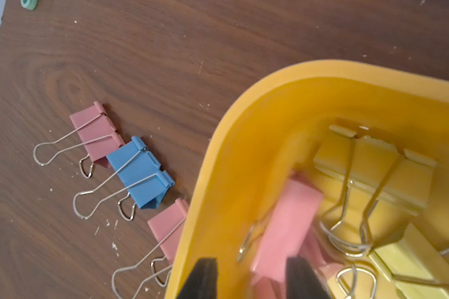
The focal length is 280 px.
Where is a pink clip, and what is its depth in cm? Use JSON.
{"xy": [297, 205], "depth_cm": 14.5}
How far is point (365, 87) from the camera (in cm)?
10.0
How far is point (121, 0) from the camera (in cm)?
26.1
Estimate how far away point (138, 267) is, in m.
0.221
